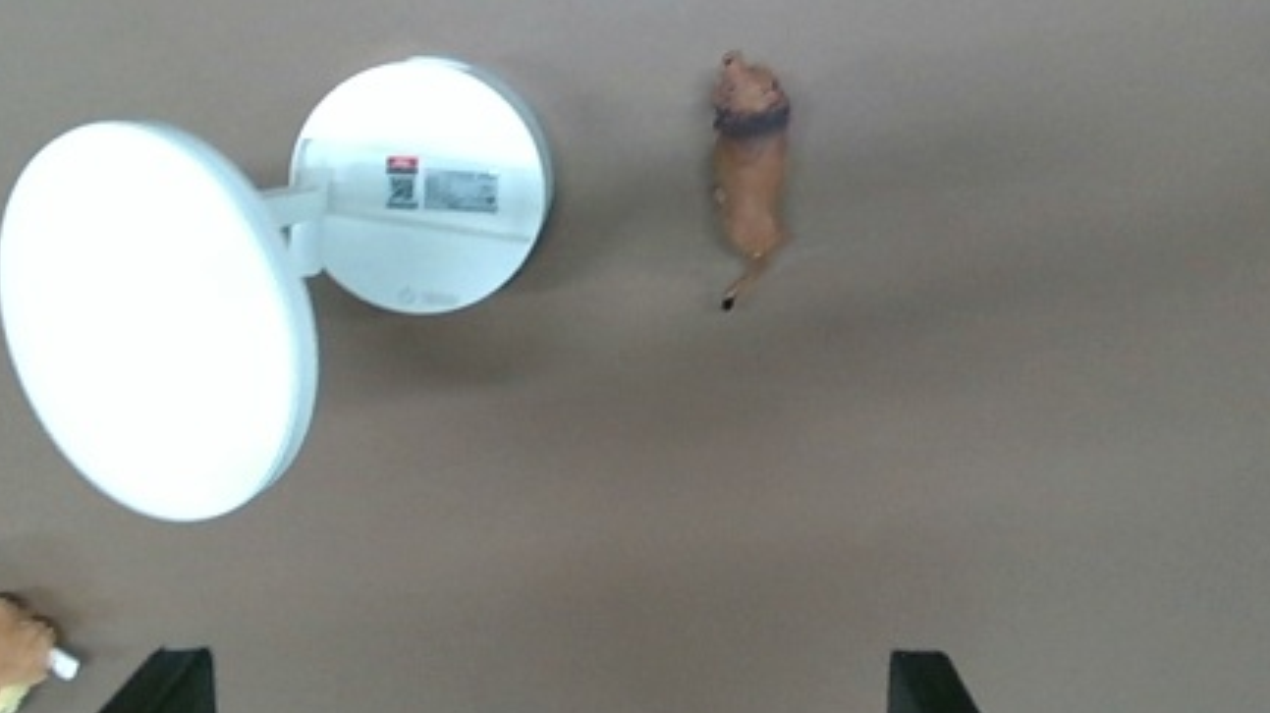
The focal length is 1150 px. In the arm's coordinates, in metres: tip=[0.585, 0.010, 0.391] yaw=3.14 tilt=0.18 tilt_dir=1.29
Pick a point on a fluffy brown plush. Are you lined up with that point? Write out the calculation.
Fluffy brown plush: at (746, 98)
Spot straight below the gripper: (645, 162)
Gap right in the image: about 0.045 m
Gap up in the image: about 0.039 m
Image right, in the arm's axes = (cos(yaw), sin(yaw)) = (cos(3.14), sin(3.14)) = (-1.000, 0.002)
Image up, in the arm's axes = (-sin(yaw), cos(yaw)) = (-0.002, -1.000)
Move = gap right * image right + gap up * image up = 0.045 * (-1.000, 0.002) + 0.039 * (-0.002, -1.000) = (-0.045, -0.039) m
Goal = tip + move = (0.585, 0.010) + (-0.045, -0.039) = (0.540, -0.029) m
Distance to move = sqrt((-0.045)^2 + (-0.039)^2) = 0.060 m
Lined up (within 0.02 m)? 0.060 >= 0.02, so no
